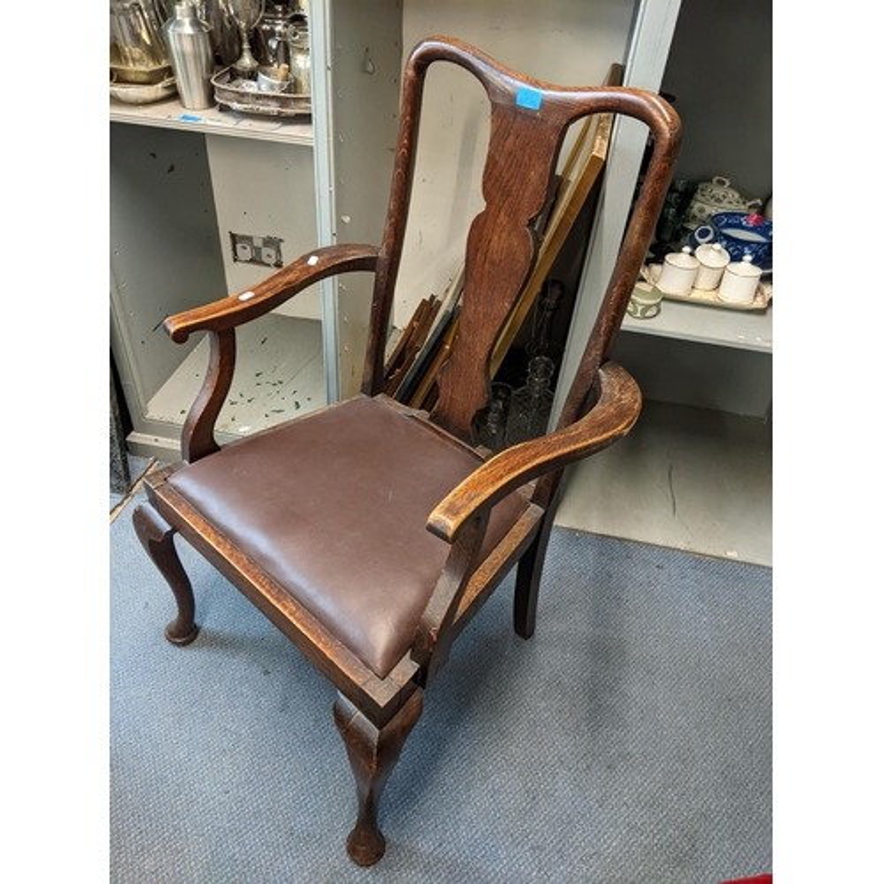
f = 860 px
Q: depth of the wall outlet plate seen at (257, 250)
(Unit: metres)
A: ~2.31 m.
Q: How far into the scene is the chair back splat seen at (511, 221), counting from the camera, in metres?
A: ~1.40 m.
Q: So how much further back is point (232, 211) than point (182, 731), then, in metres?
A: ~0.67 m.
